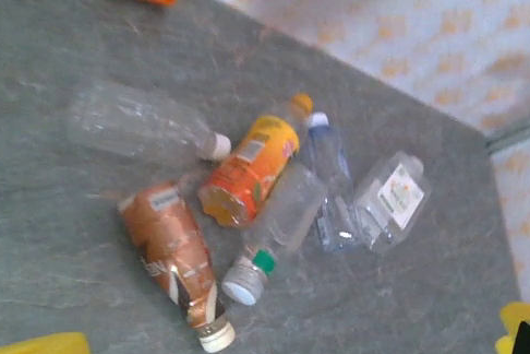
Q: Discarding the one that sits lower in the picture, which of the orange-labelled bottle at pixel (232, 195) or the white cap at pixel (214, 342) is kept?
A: The orange-labelled bottle
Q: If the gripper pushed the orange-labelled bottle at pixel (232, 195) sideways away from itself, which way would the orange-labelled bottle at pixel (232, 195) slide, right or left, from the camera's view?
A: Left
